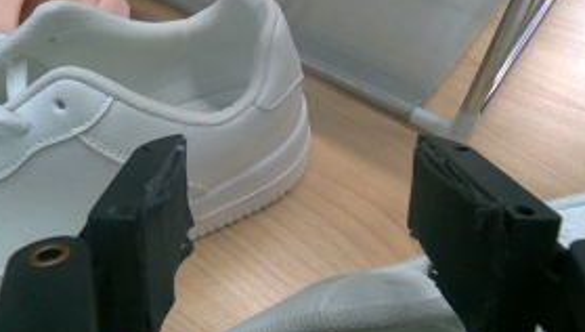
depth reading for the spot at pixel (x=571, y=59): 0.334 m
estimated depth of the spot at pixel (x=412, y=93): 0.304 m
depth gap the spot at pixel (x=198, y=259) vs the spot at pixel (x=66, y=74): 0.073 m
